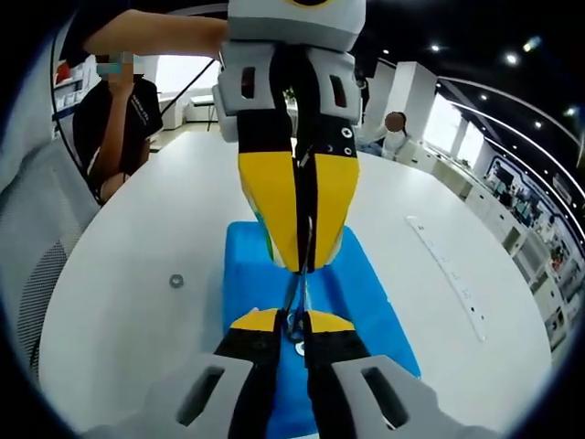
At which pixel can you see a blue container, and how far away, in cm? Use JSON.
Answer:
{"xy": [366, 302], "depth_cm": 15.3}

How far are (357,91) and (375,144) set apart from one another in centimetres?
233.5

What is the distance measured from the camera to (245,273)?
18.8 cm

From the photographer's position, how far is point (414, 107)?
9.697 feet

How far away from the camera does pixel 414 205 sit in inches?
16.82

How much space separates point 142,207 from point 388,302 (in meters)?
0.33

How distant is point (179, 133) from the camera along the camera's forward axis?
2.93 meters

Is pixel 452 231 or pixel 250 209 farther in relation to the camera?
pixel 452 231

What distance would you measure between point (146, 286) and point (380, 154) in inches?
92.31

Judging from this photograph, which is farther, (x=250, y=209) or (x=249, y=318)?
(x=250, y=209)

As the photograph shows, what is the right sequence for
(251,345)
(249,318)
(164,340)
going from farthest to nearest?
(164,340)
(249,318)
(251,345)

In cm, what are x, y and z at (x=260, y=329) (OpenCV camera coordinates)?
(-1.6, 5.0, 8.0)

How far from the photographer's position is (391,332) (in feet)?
0.39

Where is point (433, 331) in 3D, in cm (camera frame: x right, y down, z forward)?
(16.9, 13.0, 16.2)

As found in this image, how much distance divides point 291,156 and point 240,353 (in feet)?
0.26

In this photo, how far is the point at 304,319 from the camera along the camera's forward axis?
96mm

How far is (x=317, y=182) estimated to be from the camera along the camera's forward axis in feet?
0.24

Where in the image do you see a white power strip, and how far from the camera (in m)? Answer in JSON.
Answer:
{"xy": [447, 275], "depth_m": 0.243}

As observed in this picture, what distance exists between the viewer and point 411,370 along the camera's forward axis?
0.287 ft
